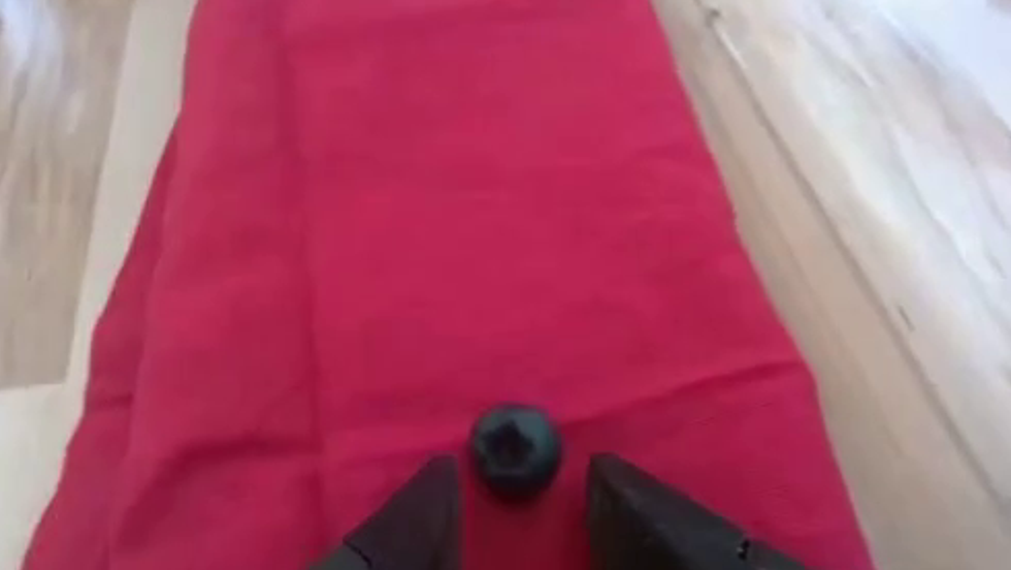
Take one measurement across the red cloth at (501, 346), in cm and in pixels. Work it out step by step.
Actual span ≈ 14.3 cm
Endpoints: (130, 252), (822, 428)
Span in the image = √((822 - 130)² + (428 - 252)²) = 714 px
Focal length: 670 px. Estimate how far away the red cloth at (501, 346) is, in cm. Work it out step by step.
Distance from the camera = focal length × actual span / span in the image = 670 × 14.3 / 714 = 13.4 cm
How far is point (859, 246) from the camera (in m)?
0.14
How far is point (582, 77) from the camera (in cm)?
16.4
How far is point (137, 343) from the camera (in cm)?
13.3
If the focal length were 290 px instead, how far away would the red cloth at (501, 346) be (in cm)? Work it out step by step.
Distance from the camera = focal length × actual span / span in the image = 290 × 14.3 / 714 = 5.8 cm
